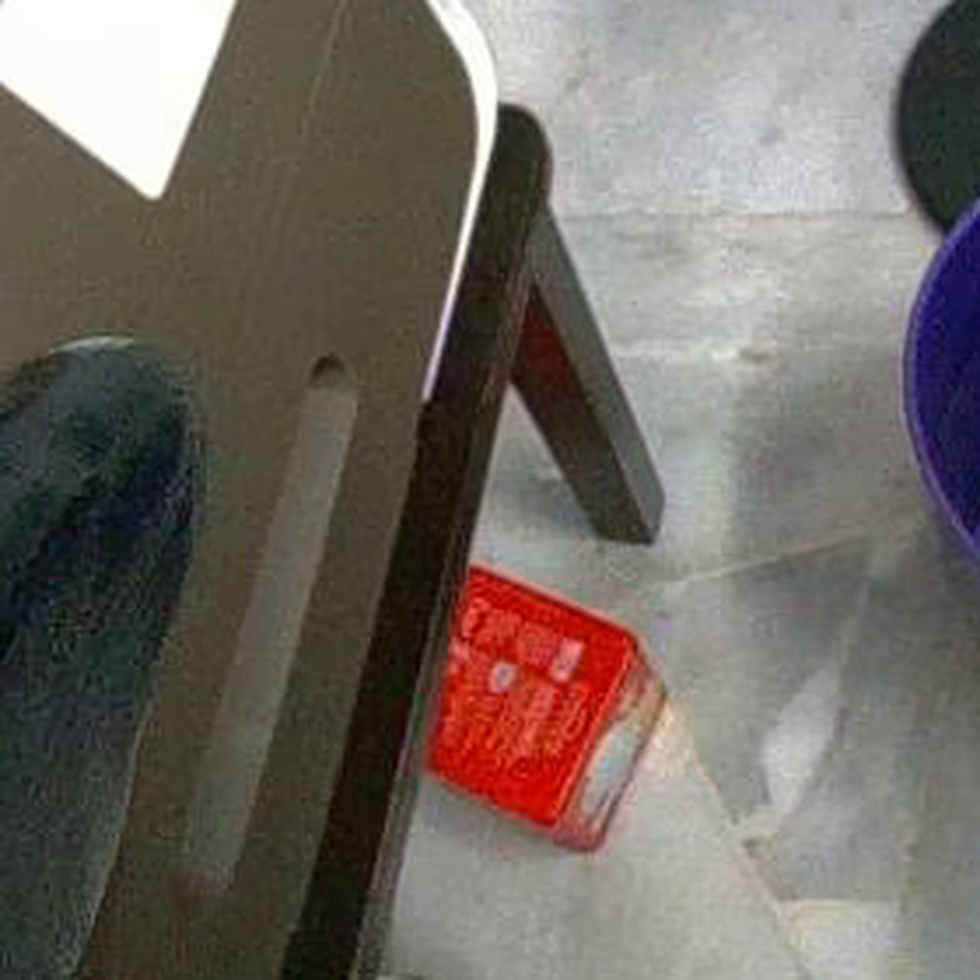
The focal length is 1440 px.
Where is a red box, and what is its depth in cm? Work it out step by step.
Location: (547, 708)
Edges: (495, 801), (580, 609)
Size in the image = √((580 - 495)² + (801 - 609)²) = 210 px
Physical size ≈ 10.9 cm
Distance from the camera = focal length · physical size / size in the image = 1440 · 10.9 / 210 = 74.7 cm
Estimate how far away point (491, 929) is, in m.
0.829
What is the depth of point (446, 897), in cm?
84.1
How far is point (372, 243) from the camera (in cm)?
38.2
